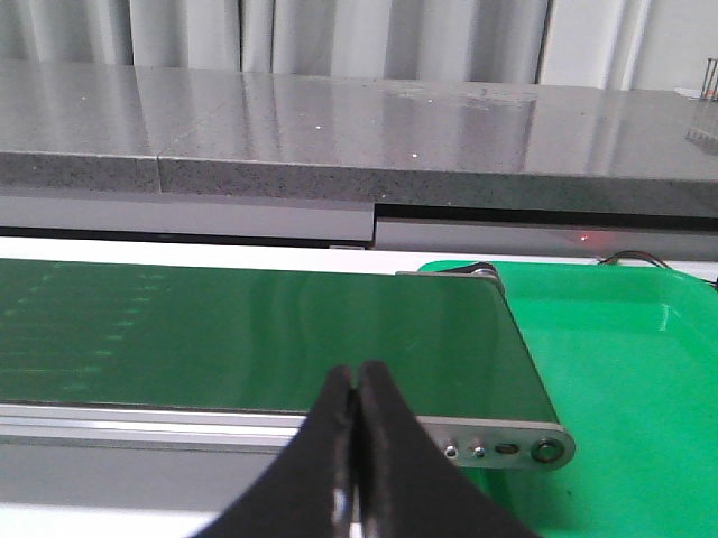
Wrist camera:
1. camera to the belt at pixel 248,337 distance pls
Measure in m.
0.330
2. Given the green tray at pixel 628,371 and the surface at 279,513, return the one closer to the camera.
surface at 279,513
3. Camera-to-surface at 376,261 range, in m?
0.579
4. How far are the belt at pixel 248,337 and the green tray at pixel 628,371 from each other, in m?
0.288
